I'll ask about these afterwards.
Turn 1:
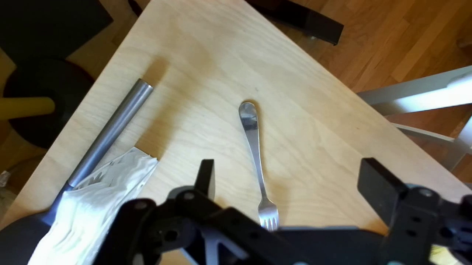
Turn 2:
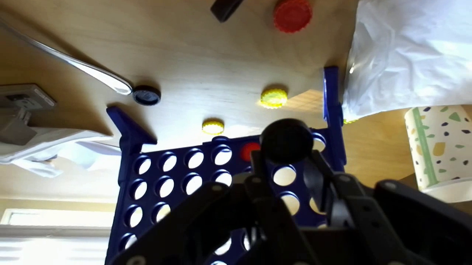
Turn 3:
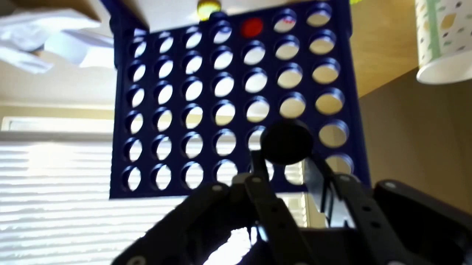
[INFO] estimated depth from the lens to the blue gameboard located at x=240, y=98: 278 millimetres
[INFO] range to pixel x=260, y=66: 281 millimetres
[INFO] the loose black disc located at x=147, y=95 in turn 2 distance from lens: 311 millimetres
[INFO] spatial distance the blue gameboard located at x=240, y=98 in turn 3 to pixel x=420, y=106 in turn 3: 656 millimetres
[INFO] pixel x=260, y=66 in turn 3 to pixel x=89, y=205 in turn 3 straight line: 647 millimetres
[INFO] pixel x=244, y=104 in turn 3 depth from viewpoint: 275 millimetres
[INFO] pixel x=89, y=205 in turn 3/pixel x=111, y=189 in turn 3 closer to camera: Pixel x=111, y=189 in turn 3
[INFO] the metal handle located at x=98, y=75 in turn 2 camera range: 282 millimetres
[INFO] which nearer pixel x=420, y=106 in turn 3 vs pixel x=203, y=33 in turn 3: Pixel x=203, y=33 in turn 3
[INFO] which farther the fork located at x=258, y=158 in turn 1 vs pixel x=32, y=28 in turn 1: Pixel x=32, y=28 in turn 1
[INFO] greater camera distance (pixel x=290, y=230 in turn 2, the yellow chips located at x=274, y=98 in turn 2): The yellow chips located at x=274, y=98 in turn 2
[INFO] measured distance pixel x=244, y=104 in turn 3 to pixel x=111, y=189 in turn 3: 168 millimetres
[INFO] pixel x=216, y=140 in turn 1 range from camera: 399 millimetres
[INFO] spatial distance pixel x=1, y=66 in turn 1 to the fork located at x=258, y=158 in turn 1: 1240 millimetres
